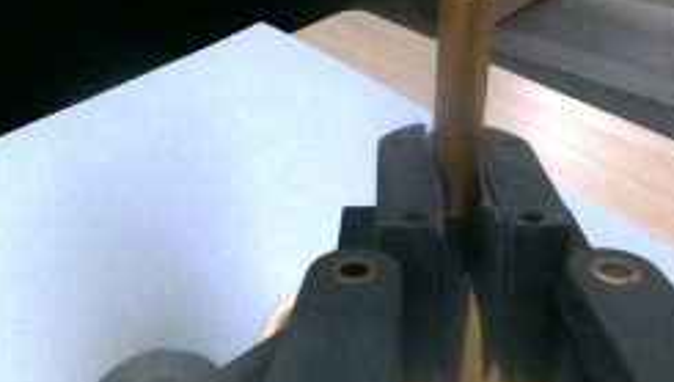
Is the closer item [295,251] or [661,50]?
[295,251]

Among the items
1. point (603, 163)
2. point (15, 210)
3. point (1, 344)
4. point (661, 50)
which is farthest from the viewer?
point (661, 50)

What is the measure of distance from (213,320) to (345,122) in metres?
0.164

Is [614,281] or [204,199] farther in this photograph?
[204,199]

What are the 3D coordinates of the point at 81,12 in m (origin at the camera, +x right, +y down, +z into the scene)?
(-0.307, -0.217, 0.735)

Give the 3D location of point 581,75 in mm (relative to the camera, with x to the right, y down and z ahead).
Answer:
(667, -314, 1552)

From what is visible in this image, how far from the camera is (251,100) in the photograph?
44.8 cm

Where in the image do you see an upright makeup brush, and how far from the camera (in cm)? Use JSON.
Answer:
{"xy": [466, 17], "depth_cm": 7.9}

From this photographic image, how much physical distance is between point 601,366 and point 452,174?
3.7 cm

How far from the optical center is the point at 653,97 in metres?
1.426

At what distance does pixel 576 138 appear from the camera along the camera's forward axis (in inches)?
14.97

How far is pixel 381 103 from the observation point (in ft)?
1.354

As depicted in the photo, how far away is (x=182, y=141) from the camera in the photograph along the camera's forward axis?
42.1cm

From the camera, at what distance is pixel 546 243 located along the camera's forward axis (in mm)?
74

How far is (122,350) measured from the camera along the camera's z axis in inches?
11.63

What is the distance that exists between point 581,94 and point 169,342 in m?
1.429

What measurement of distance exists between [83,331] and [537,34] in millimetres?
1719

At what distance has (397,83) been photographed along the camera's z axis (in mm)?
468
